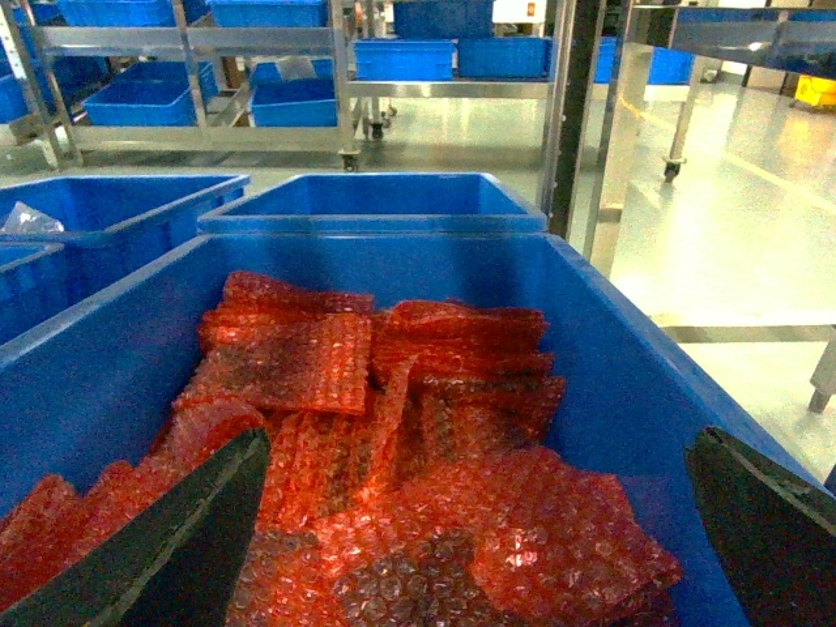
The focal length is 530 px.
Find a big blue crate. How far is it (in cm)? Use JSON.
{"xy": [315, 203], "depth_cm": 93.8}
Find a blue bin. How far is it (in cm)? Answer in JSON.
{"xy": [126, 234], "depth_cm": 54.3}
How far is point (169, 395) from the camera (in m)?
0.388
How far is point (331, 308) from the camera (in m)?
0.476
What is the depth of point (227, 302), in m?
0.467
